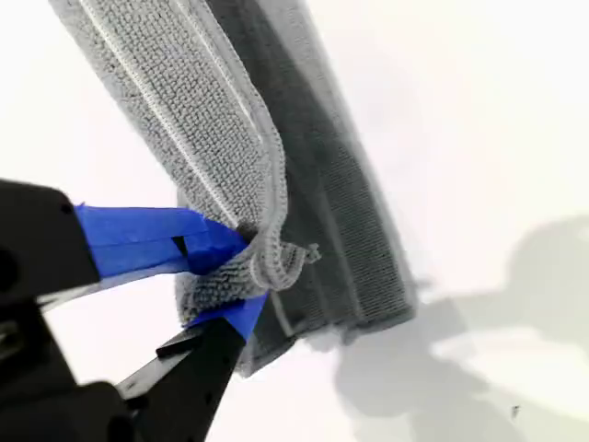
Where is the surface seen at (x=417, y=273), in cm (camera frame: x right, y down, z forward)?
(5.2, 2.3, 17.9)

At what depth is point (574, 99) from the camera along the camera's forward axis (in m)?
0.15

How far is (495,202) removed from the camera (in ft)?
0.54

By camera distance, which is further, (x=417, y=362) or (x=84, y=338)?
(x=84, y=338)

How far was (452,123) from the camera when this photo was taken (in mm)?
175

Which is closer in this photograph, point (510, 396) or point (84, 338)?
point (510, 396)

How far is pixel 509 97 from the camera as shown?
0.535ft

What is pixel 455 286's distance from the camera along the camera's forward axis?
6.80 inches

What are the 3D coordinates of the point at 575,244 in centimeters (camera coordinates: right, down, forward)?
(10.2, 0.9, 15.3)

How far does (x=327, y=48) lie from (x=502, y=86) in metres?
0.08

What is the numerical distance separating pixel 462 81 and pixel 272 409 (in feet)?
0.58

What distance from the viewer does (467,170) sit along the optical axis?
0.570 ft

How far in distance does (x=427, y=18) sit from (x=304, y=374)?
0.17m

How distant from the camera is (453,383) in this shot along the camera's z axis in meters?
0.18

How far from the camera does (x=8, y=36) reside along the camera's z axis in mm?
271

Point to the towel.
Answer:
[202,119]
